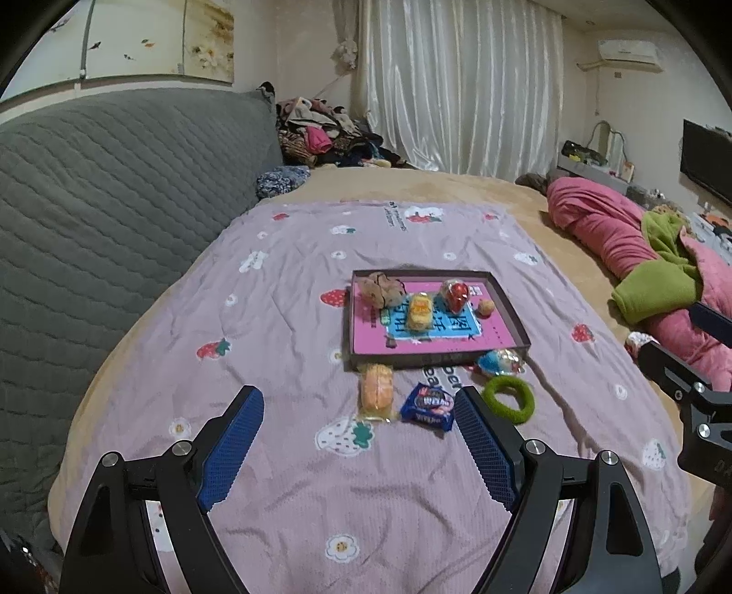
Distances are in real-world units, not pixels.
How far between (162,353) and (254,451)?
266mm

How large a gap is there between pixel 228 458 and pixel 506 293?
0.621 metres

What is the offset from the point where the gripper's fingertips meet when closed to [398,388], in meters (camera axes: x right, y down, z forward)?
(0.054, 0.075, 0.269)

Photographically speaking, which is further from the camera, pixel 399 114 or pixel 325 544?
pixel 399 114

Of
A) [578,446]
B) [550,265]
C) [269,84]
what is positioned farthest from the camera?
[269,84]

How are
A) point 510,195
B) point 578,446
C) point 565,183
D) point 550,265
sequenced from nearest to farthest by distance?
point 578,446, point 550,265, point 565,183, point 510,195

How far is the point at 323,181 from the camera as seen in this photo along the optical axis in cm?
134.6

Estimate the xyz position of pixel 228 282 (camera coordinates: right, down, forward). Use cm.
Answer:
(-30.1, -7.0, 59.0)

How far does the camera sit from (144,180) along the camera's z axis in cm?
50.9

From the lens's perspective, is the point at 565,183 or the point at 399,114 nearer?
the point at 565,183

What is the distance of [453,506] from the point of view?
249 millimetres

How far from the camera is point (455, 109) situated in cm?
204.0

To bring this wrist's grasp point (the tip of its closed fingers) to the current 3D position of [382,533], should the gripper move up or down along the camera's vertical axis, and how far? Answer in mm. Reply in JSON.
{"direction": "down", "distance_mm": 198}

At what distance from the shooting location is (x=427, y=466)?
29.5 centimetres

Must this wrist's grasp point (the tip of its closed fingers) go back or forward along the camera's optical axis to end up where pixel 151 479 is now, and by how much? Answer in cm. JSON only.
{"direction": "back", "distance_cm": 7.5}

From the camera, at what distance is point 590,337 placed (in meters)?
0.439

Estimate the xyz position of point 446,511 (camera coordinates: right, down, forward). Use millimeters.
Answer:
(94, 218, 244)

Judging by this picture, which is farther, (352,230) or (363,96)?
(363,96)

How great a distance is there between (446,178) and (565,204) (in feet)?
2.521

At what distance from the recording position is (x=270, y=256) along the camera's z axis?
0.677 meters

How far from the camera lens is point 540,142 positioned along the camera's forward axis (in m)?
2.207

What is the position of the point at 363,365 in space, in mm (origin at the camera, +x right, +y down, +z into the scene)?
(2, 78, 414)

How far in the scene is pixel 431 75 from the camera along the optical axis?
5.998 feet

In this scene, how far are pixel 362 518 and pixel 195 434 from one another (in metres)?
0.241

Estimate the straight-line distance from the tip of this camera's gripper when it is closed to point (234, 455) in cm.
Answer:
6.7

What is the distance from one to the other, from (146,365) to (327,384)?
1.078 feet

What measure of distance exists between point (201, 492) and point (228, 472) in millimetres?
18
